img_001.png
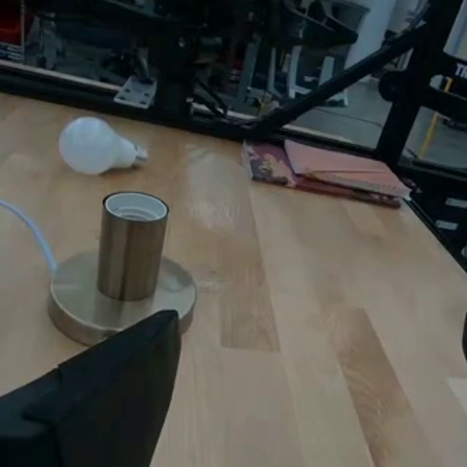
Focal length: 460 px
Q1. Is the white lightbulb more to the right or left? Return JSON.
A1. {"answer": "left"}

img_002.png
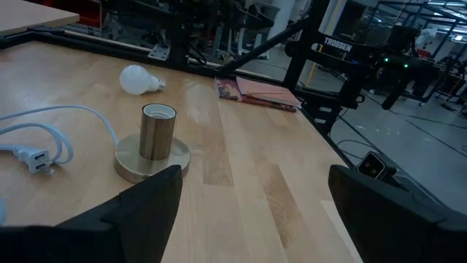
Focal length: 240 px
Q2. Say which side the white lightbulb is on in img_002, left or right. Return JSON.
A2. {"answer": "left"}

